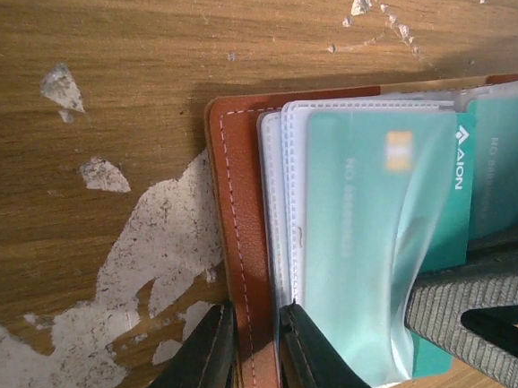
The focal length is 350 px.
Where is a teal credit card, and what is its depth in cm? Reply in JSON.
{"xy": [506, 199], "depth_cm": 11.7}
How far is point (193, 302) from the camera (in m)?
0.092
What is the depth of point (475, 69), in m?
0.129
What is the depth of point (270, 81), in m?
0.092
